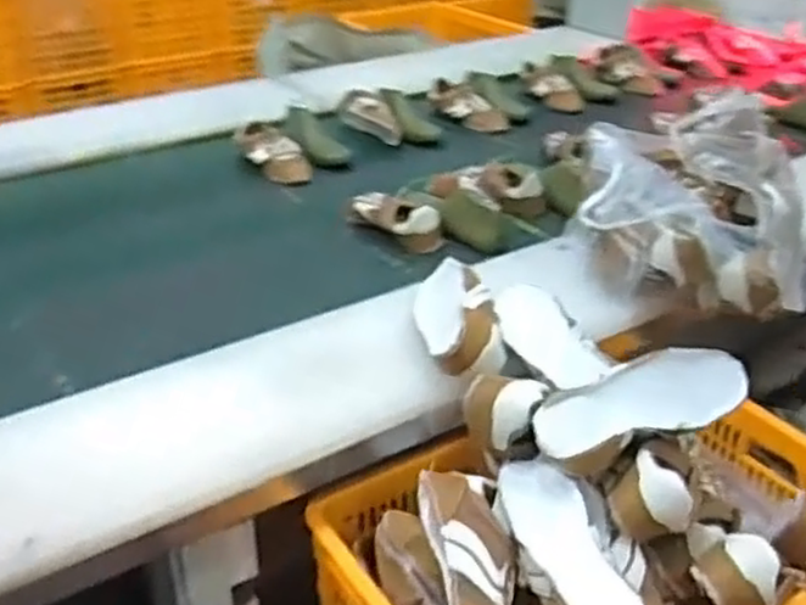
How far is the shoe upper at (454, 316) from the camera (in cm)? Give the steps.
Edge pixels: (447, 257), (475, 373)
Actual size ≈ 14.8 cm
Size in the image = sqrt((475 - 447)^2 + (373 - 257)^2) = 119 px
Focal length ≈ 930 px
Distance from the camera = focal length * actual size / size in the image = 930 * 14.8 / 119 = 115.7 cm
